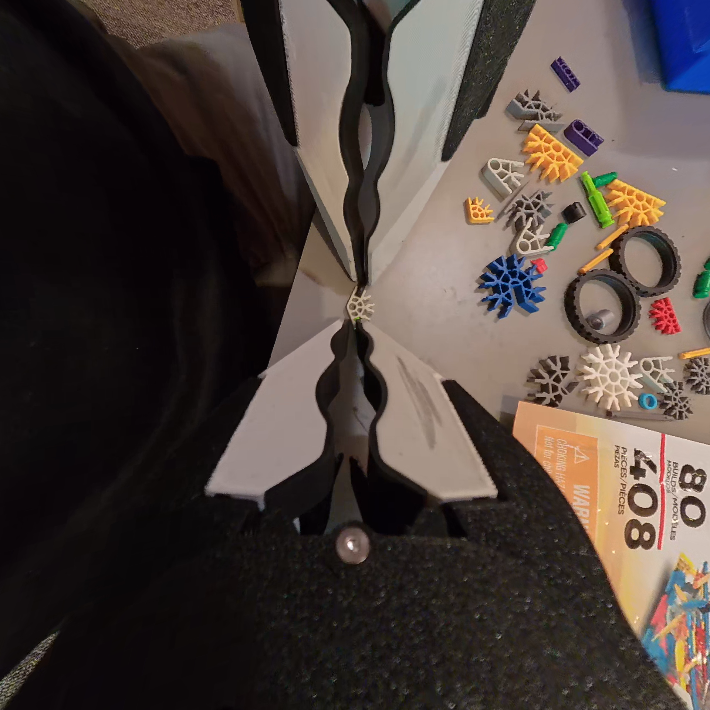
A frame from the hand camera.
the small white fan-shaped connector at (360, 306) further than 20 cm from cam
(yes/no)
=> No.
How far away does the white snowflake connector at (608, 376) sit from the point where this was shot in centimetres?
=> 17 cm.
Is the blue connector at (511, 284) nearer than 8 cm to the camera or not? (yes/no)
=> No.
